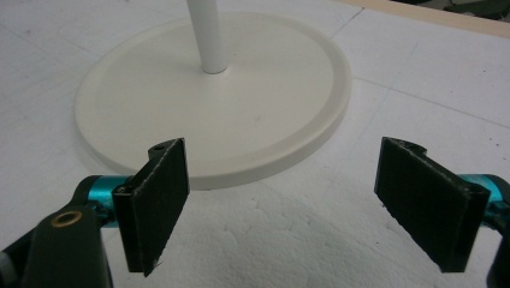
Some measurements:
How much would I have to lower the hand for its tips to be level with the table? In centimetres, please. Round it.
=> The drop is 3 cm.
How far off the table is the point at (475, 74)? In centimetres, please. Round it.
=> Its height is 0 cm.
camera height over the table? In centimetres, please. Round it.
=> It's 12 cm up.
